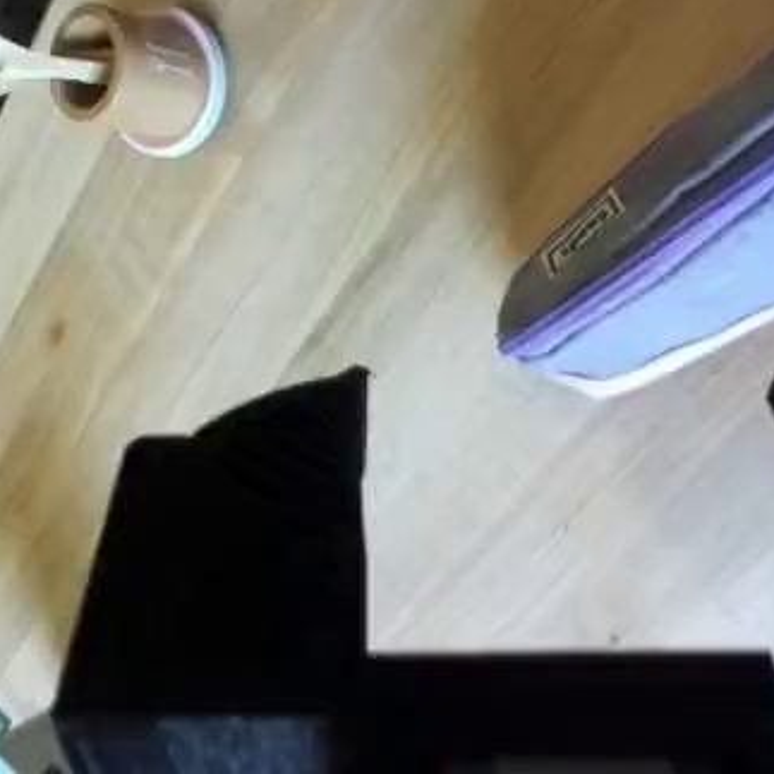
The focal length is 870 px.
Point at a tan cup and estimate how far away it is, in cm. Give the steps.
Pixel: (161, 99)
Edges: (132, 145), (143, 12)
Size in the image = √((143 - 132)² + (145 - 12)²) = 133 px
Actual size ≈ 6.9 cm
Depth = focal length · actual size / size in the image = 870 · 6.9 / 133 = 45.1 cm
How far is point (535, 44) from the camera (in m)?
0.395
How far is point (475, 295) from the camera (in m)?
0.420
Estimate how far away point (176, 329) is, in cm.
51.3
